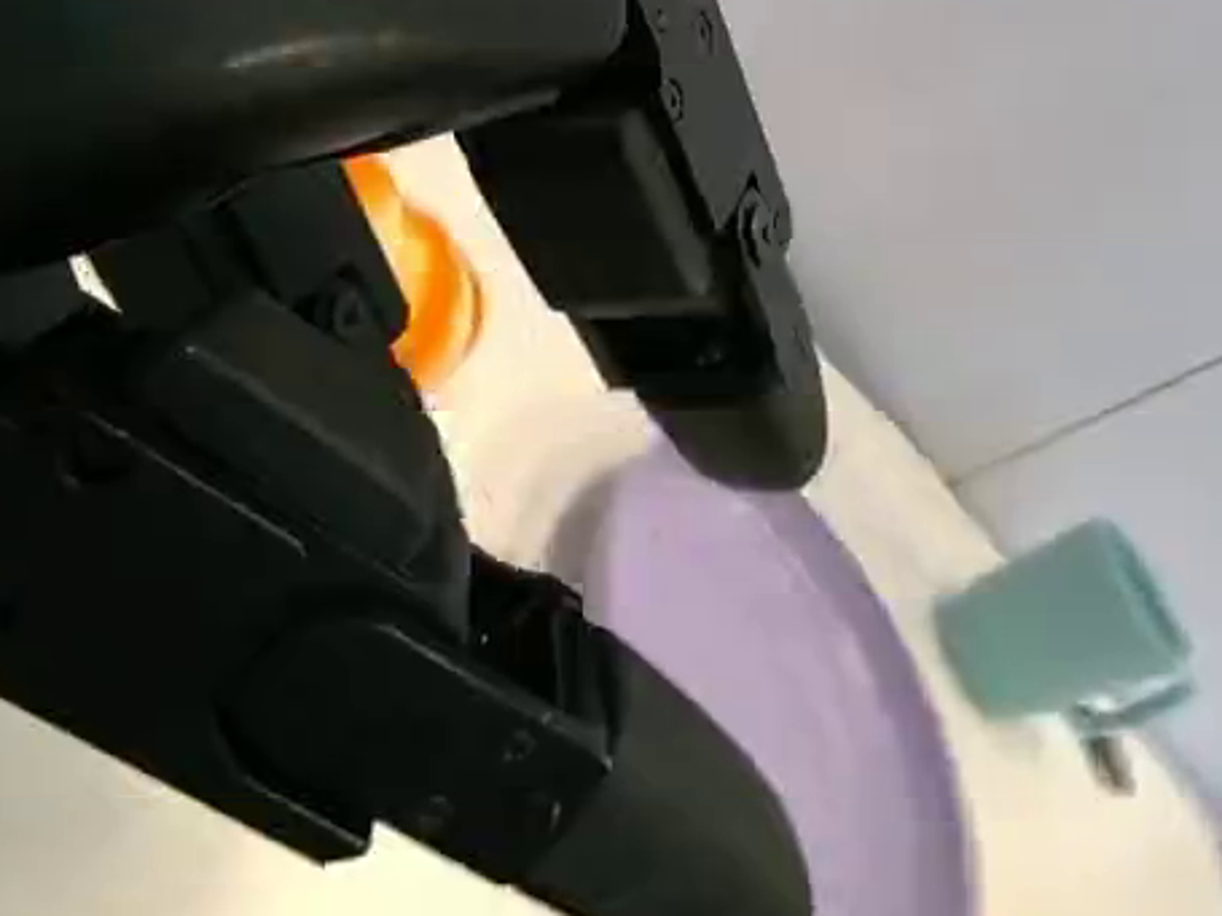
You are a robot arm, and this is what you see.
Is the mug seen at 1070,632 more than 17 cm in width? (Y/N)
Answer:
N
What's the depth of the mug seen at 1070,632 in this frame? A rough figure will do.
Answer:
The mug seen at 1070,632 lies at roughly 0.51 m from the camera.
